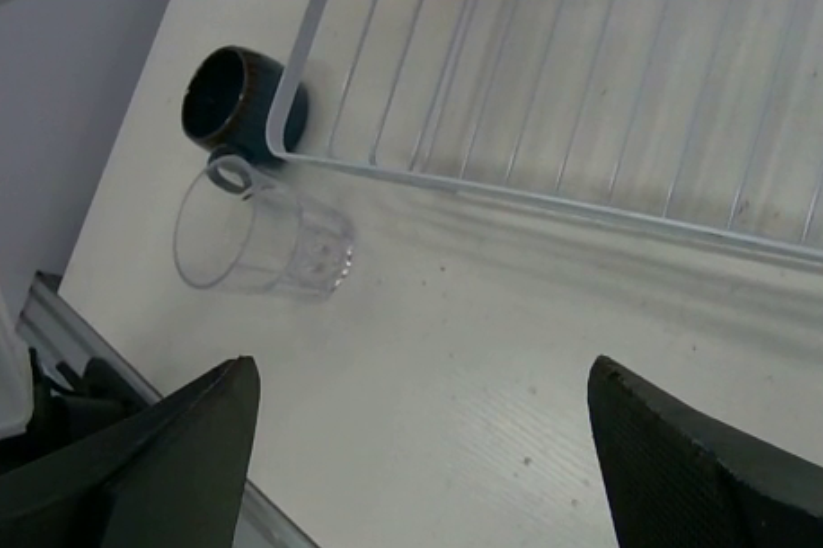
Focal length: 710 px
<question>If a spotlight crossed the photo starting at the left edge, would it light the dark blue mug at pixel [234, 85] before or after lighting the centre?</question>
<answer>Before</answer>
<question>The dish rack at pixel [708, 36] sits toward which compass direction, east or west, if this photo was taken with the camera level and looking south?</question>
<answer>West</answer>
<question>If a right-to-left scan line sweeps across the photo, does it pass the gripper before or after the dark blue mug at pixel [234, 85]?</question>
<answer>Before</answer>
